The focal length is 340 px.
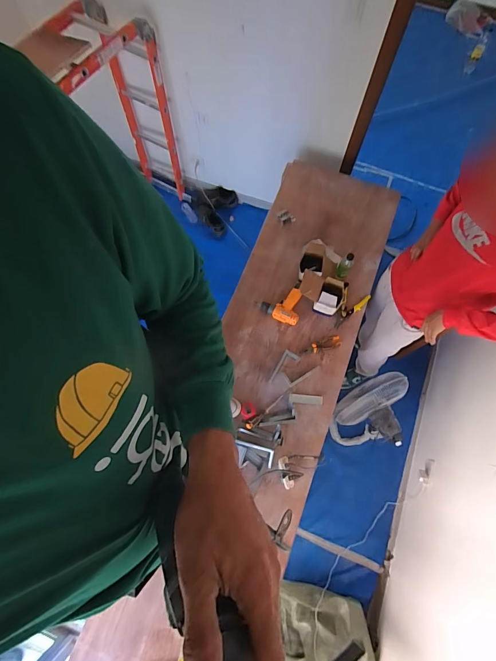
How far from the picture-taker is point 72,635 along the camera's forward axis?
1.656 metres

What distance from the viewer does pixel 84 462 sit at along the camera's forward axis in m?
0.238

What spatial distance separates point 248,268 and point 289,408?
2.357 feet

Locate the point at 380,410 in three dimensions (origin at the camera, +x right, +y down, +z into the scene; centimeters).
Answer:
(67.0, 40.6, 170.8)

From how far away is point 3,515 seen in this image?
0.673 feet

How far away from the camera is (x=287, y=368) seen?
4.773 ft

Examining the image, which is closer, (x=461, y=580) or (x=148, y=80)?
(x=461, y=580)

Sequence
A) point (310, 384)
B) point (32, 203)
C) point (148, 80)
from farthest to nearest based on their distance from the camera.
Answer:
point (148, 80), point (310, 384), point (32, 203)

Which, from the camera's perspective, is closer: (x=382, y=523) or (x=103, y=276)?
(x=103, y=276)

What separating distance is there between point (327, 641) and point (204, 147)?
109.53 inches

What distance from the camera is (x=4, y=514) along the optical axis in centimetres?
20.5

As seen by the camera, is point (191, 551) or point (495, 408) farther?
point (495, 408)

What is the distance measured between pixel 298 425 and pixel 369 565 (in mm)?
985

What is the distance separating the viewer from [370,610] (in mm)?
1675

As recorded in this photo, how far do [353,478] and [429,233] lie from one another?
136.2cm

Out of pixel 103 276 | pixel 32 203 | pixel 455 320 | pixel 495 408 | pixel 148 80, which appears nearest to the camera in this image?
pixel 32 203

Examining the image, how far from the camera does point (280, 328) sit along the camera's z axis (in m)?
1.532

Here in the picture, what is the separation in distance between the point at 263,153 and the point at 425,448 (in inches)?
78.38

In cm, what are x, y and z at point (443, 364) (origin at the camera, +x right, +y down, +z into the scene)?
(105.2, 18.0, 181.0)

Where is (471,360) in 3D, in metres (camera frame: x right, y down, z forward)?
(1.109, 0.149, 1.672)

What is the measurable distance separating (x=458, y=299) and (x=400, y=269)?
0.921 ft

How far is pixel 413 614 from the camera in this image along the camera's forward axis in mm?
1520

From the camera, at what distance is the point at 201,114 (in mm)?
1987
